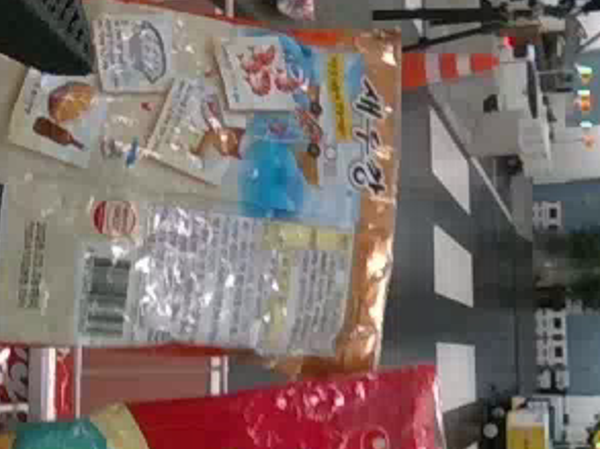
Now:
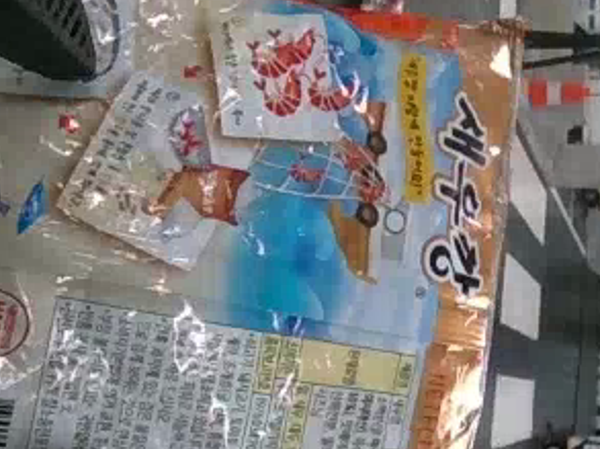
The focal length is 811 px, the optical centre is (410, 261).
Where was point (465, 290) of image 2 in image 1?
[376, 192]
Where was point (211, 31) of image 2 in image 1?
[216, 50]
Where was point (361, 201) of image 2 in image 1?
[310, 142]
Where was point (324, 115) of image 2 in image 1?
[284, 94]
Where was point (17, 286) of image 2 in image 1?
[128, 197]
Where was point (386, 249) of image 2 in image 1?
[326, 169]
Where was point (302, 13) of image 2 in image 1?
[265, 35]
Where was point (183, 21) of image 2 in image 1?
[200, 45]
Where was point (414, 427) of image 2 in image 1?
[352, 272]
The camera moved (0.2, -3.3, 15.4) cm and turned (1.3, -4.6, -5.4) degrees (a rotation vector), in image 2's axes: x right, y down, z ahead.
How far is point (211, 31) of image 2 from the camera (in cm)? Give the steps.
Same point in image 1: (216, 50)
Lens distortion: small
Corrected for the turn = (216, 50) rotated by (-1.3, 4.6, 5.4) degrees = (304, 59)
Shift in x = 304 - 211 = 93 px
Pixels from centre = 304 - 410 = -106 px
Depth = (focal length * move right - pixels from centre * move ahead) / shift = (811 * 0.2 - (-106) * 15.4) / 93 = (162.2 - (-1632.4)) / 93 = 1794.6 / 93 = 19.3 cm
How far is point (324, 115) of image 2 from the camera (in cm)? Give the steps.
Same point in image 1: (284, 94)
Lens distortion: small
Corrected for the turn = (284, 94) rotated by (-1.3, 4.6, 5.4) degrees = (365, 106)
Shift in x = 365 - 324 = 41 px
Pixels from centre = 365 - 410 = -45 px
Depth = (focal length * move right - pixels from centre * move ahead) / shift = (811 * 0.2 - (-45) * 15.4) / 41 = (162.2 - (-693)) / 41 = 855.2 / 41 = 20.9 cm
